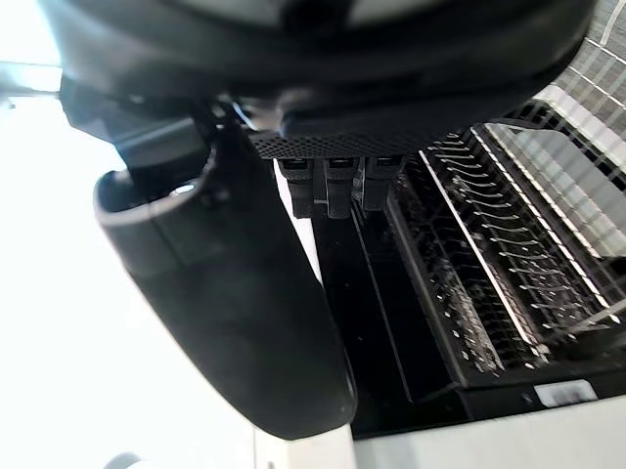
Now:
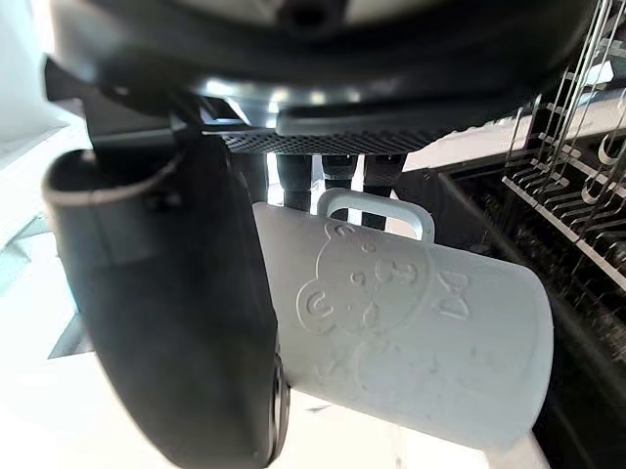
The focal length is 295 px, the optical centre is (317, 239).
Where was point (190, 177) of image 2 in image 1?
on the gripper
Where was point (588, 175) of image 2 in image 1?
hidden
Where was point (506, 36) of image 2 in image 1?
on the gripper
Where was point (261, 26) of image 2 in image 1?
on the gripper
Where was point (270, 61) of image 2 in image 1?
on the gripper
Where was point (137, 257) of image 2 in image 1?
on the gripper
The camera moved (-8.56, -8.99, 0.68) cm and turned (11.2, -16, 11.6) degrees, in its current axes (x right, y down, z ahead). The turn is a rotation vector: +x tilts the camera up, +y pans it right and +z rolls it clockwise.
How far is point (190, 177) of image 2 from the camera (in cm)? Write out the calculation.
In image 1: it moves with the camera, so can't triangulate
Depth by eye: about 4.6 cm
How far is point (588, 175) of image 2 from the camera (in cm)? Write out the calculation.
In image 1: hidden, so can't triangulate
Depth by eye: about 43.7 cm
